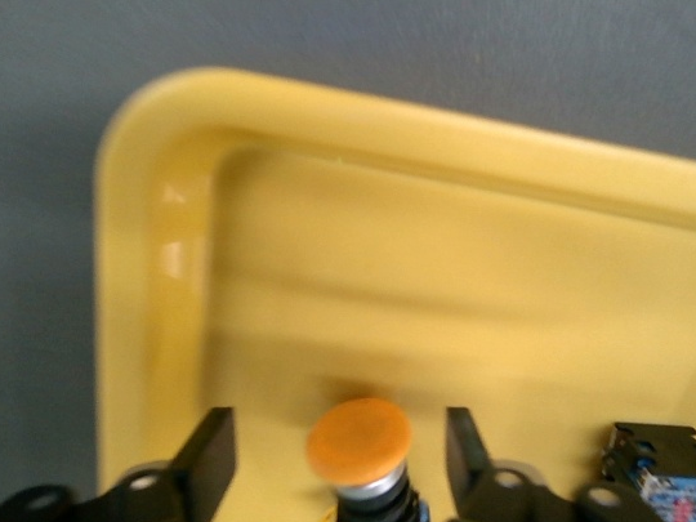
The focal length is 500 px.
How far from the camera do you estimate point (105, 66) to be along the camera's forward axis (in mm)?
161

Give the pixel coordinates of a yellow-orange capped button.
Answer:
(358, 441)

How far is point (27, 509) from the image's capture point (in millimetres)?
102

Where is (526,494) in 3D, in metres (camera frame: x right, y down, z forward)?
(0.038, 0.050, 0.105)

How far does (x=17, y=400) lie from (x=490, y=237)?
0.201 meters

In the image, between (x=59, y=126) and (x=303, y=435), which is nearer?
(x=59, y=126)

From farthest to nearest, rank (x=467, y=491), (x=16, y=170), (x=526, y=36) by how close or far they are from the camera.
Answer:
(x=16, y=170) → (x=526, y=36) → (x=467, y=491)

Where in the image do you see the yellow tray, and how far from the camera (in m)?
[331, 208], 0.170 m

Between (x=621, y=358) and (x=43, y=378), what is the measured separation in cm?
22.9

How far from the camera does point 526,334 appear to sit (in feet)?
0.601

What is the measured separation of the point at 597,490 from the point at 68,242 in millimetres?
182

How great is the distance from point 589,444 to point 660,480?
30mm

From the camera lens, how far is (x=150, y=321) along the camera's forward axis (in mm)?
159

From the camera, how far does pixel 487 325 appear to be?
18.3 centimetres

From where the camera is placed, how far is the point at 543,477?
0.205m

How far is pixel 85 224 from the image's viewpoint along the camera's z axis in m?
0.181

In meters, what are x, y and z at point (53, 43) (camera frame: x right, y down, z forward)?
(-0.094, -0.069, 0.160)

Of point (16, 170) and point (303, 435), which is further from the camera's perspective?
point (303, 435)

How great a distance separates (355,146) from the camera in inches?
5.42
